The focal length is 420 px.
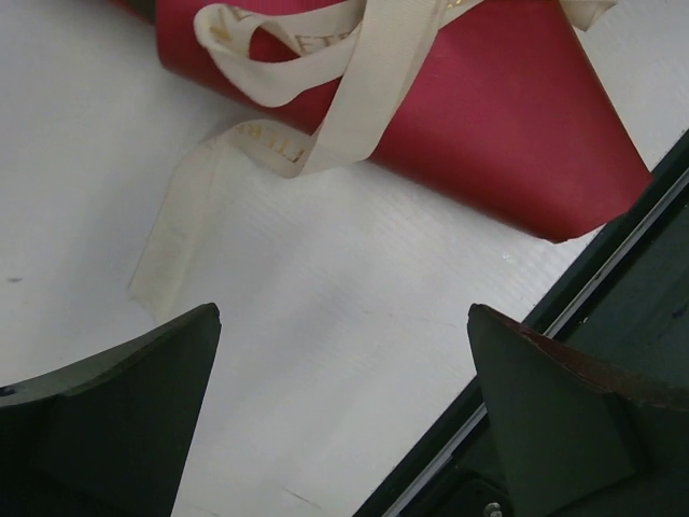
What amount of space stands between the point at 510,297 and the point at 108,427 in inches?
10.05

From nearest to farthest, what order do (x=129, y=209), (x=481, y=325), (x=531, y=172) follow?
(x=481, y=325) → (x=531, y=172) → (x=129, y=209)

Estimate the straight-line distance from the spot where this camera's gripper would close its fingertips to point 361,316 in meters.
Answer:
0.119

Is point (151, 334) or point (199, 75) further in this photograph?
point (199, 75)

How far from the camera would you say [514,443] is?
0.110 m

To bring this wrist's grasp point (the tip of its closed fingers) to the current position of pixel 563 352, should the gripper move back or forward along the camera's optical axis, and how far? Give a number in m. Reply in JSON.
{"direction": "back", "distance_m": 0.051}

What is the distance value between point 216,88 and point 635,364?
339 millimetres

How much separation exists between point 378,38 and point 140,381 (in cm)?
13.0

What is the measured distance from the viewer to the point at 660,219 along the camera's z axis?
0.284 metres

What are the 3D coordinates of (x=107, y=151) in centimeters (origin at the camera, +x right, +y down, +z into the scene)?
(-12.2, -5.8, 21.3)

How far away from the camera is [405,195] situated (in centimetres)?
25.0

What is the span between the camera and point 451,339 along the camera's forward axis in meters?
0.284

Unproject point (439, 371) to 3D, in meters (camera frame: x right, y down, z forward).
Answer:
(0.064, 0.073, 0.290)

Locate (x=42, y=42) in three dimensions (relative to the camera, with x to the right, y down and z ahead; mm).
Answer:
(-142, -104, 195)

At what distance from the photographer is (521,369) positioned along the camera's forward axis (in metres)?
0.105

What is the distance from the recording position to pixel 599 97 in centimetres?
19.8

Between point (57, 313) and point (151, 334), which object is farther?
point (57, 313)

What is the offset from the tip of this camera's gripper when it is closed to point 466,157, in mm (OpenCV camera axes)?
(55, -65, 40)

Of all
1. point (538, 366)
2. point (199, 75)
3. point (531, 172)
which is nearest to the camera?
point (538, 366)

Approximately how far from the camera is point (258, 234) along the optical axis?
24.1 cm

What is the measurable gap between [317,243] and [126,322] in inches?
4.66

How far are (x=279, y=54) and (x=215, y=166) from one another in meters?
0.095

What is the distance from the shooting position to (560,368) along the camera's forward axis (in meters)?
0.088

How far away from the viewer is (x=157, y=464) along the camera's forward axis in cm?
10.2

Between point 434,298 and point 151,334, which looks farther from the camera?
point 434,298

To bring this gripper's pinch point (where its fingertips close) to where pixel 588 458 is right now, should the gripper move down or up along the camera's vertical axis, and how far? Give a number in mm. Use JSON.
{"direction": "down", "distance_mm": 18}

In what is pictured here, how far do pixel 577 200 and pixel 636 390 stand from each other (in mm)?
157
